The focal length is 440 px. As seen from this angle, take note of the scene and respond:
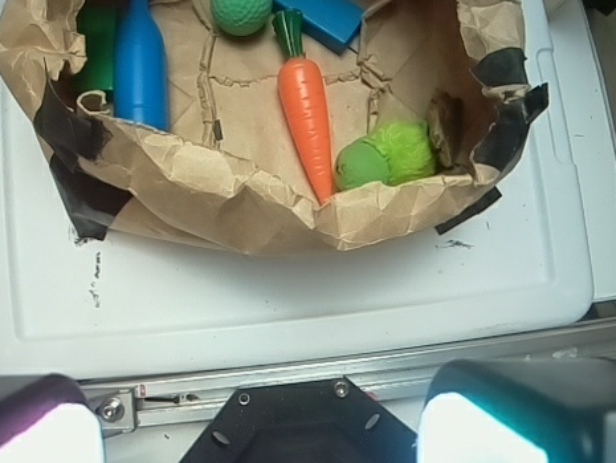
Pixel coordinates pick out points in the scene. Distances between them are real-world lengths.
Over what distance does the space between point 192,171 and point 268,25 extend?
0.165 meters

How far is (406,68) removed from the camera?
0.295 meters

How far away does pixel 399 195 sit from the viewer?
19.8cm

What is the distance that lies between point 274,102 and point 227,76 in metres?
0.037

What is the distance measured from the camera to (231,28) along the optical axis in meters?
0.282

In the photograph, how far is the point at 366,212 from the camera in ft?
0.641

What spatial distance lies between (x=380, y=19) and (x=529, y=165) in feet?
0.473

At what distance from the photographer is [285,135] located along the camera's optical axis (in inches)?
11.43

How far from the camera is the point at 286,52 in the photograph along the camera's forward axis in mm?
291

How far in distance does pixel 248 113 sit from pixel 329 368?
17.5 cm

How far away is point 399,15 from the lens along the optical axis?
0.982 feet

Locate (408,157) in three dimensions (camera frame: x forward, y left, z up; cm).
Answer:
(26.0, -5.8, 4.2)

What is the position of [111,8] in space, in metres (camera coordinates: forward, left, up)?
(0.268, 0.126, 0.146)

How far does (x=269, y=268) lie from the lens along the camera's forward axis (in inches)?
11.32
